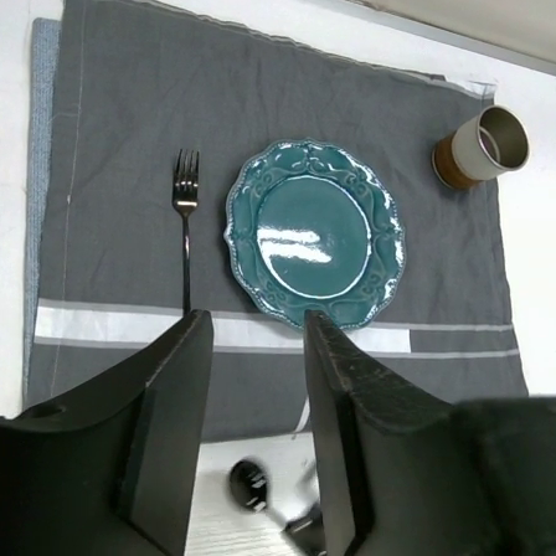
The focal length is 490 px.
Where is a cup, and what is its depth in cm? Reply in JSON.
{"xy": [489, 147], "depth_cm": 57.3}
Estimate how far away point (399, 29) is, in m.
0.625
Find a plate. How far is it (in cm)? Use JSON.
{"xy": [313, 236], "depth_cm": 50.7}
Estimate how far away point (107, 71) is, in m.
0.458
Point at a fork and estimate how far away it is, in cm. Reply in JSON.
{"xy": [186, 174], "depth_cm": 46.6}
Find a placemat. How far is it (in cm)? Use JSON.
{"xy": [155, 78], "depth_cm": 47.5}
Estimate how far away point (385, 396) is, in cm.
7.9
